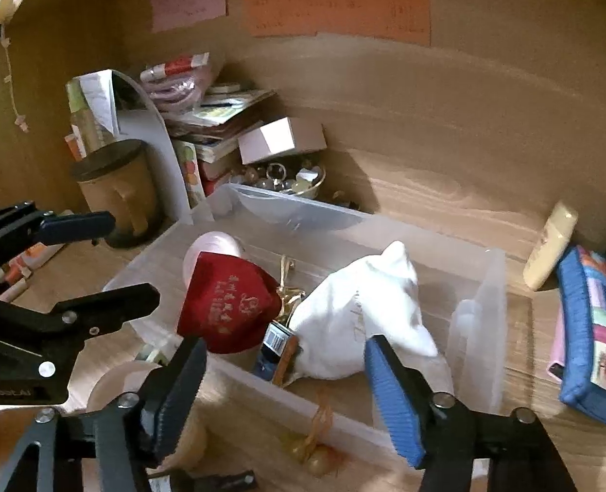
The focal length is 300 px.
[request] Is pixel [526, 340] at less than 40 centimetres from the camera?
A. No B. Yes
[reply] B. Yes
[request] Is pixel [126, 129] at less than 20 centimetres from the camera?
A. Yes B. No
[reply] B. No
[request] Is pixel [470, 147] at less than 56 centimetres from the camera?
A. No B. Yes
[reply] B. Yes
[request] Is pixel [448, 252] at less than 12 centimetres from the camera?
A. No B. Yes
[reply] A. No
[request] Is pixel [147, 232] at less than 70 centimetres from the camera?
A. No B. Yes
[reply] B. Yes
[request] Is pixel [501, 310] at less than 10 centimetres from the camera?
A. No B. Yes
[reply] A. No
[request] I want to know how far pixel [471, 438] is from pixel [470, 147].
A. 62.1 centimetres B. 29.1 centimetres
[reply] B. 29.1 centimetres
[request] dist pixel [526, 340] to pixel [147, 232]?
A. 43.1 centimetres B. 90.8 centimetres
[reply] A. 43.1 centimetres
